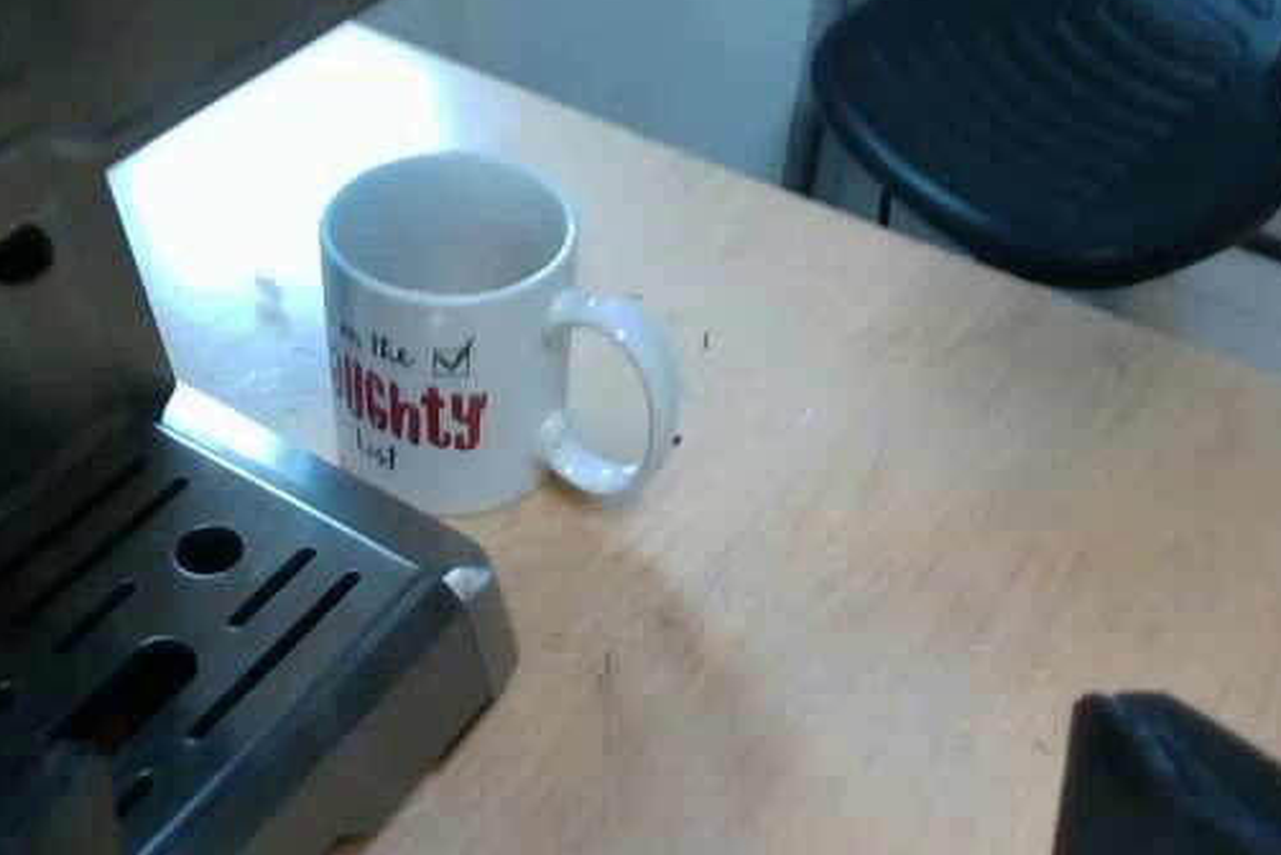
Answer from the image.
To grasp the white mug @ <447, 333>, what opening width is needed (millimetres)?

Approximately 100 millimetres

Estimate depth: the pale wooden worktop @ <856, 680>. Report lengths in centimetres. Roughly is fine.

Approximately 48 centimetres

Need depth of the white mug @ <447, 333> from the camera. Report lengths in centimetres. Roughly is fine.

Approximately 46 centimetres

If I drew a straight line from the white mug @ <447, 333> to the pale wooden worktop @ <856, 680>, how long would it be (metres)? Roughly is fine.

Approximately 0.16 metres

